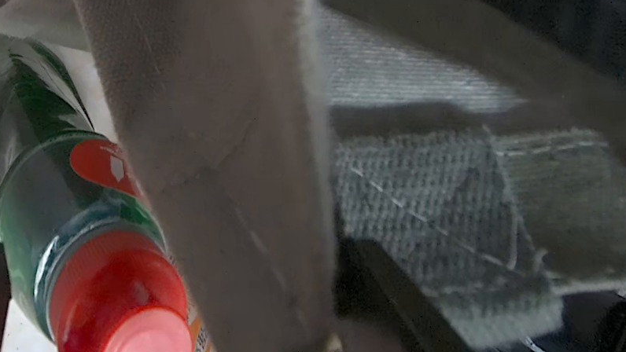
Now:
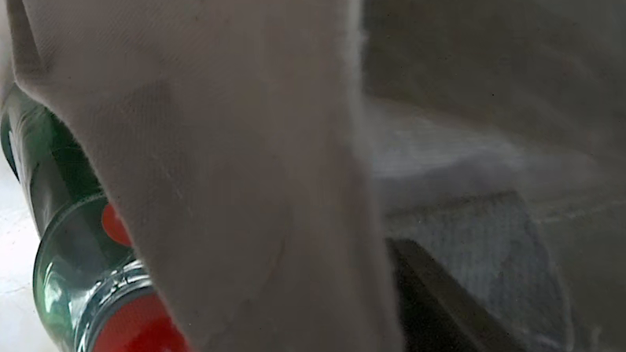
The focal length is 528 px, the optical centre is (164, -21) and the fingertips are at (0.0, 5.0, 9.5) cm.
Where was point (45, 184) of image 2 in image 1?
[9, 128]
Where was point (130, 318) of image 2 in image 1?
[98, 251]
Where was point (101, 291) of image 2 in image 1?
[67, 231]
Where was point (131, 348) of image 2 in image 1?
[97, 281]
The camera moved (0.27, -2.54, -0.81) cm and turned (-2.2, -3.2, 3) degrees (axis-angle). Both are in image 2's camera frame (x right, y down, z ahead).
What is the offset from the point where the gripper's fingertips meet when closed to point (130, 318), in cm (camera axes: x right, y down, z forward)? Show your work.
In image 1: (98, 251)
Lens distortion: small
Corrected for the turn = (98, 251) rotated by (2.2, 3.2, -3) degrees = (142, 227)
Shift in y = 227 - 318 = -91 px
Pixels from centre = 227 - (-21) = 248 px
Depth = (focal length * move down - pixels from centre * move ahead) / shift = (528 * (-2.54) - 248 * (-0.81)) / (-91) = (-1341.12 - (-200.88)) / (-91) = -1140.24 / (-91) = 12.5 cm
Right of the camera ≈ -0.8 cm
Down from the camera ≈ 7.6 cm
From the fingertips = (right, down, depth) - fingertips = (-0.8, 7.6, 12.5) - (0.0, 5.0, 9.5) = (-0.8, 2.6, 3.0) cm
Between the fingers? no
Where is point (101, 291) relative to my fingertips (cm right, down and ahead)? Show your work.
In image 1: (67, 231)
Lens distortion: small
Corrected for the turn = (67, 231) rotated by (2.2, 3.2, -3) degrees = (111, 209)
Shift in y = 209 - 291 = -82 px
Pixels from centre = 209 - (-21) = 230 px
Depth = (focal length * move down - pixels from centre * move ahead) / shift = (528 * (-2.54) - 230 * (-0.81)) / (-82) = (-1341.12 - (-186.3)) / (-82) = -1154.82 / (-82) = 14.1 cm
Right of the camera ≈ -1.7 cm
Down from the camera ≈ 7.9 cm
From the fingertips = (right, down, depth) - fingertips = (-1.7, 7.9, 14.1) - (0.0, 5.0, 9.5) = (-1.7, 2.9, 4.6) cm
Between the fingers? no
